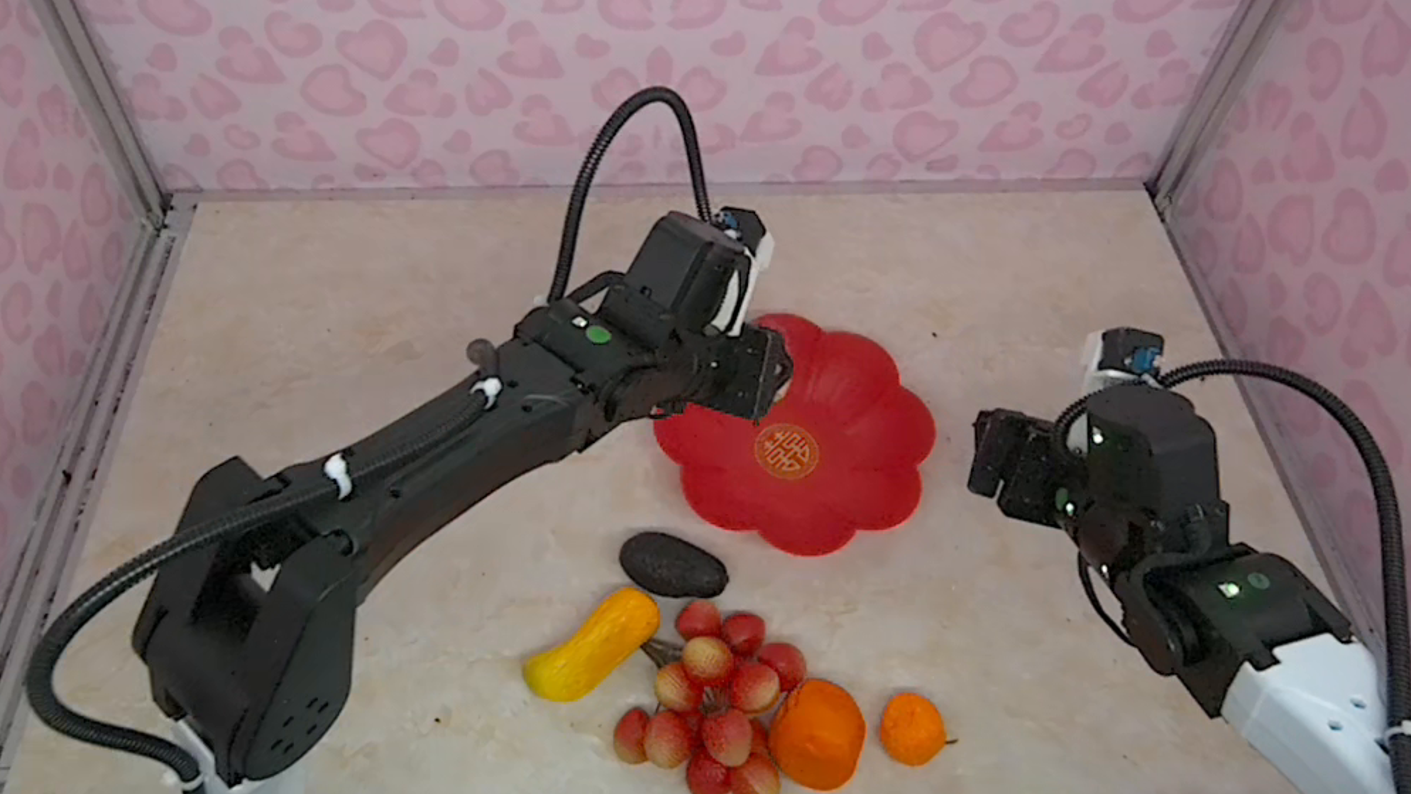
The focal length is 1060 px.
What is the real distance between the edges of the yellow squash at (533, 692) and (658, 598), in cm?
12.4
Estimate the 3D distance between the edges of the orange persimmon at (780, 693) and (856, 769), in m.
0.074
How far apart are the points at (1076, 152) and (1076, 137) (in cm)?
3.2
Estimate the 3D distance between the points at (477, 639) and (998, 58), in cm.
79.5
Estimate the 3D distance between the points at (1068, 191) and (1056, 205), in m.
0.038
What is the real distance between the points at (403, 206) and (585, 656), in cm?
58.7
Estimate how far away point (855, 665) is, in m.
0.884
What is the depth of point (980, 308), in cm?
112.8
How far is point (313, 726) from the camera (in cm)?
50.9
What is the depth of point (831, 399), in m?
1.047
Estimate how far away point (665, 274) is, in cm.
66.8
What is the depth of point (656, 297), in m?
0.671
